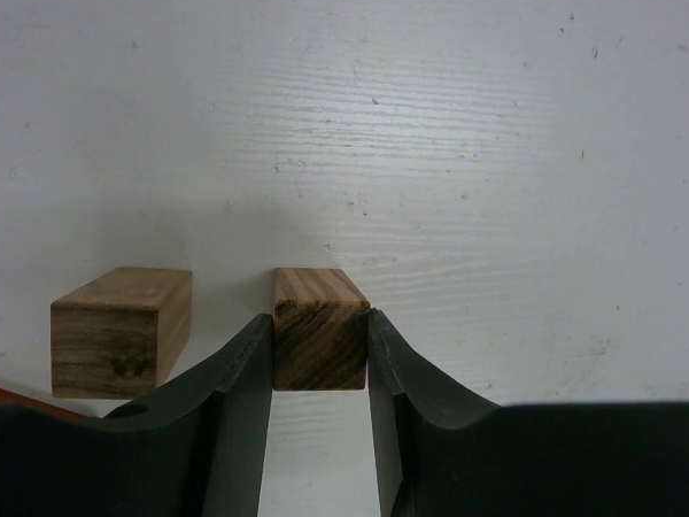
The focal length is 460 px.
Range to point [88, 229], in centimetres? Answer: 17.9
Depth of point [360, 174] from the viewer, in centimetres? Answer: 19.3
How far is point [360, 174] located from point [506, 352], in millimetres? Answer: 111
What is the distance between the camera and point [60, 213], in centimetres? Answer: 17.6
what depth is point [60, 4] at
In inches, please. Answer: 6.5
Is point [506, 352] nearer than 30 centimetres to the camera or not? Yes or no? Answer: yes
